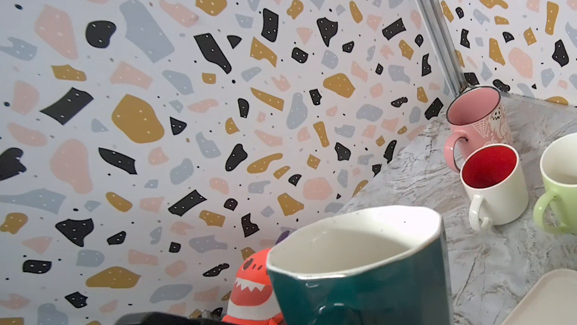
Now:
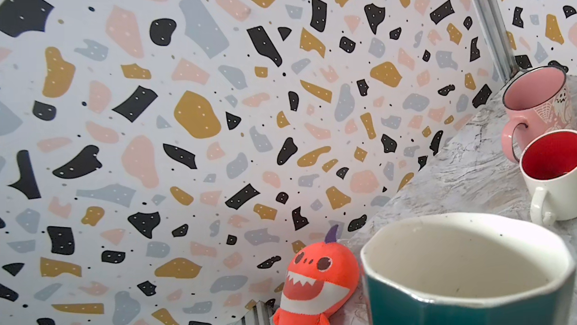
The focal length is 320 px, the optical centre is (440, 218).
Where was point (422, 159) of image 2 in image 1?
[376, 167]
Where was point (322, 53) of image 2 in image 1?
[273, 62]
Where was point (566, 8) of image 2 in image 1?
[505, 34]
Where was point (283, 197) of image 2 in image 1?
[232, 203]
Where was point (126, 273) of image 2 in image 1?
[52, 284]
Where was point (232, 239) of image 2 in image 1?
[175, 247]
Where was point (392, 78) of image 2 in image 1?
[345, 89]
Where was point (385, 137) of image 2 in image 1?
[338, 145]
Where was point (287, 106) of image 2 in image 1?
[236, 112]
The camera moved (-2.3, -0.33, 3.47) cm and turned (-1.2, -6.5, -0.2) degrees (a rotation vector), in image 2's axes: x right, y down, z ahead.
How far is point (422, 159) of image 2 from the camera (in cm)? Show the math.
Match in image 1: (376, 167)
Lens distortion: small
Corrected for the turn = (376, 167) rotated by (1.2, 6.5, 0.2) degrees = (413, 161)
Disparity in x = 413 - 422 = -9 px, too small to triangulate
Depth ~ 73.9 cm
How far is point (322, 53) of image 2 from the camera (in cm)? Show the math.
Match in image 1: (273, 62)
Lens distortion: small, but non-square pixels can throw off triangulation
Depth ~ 55.9 cm
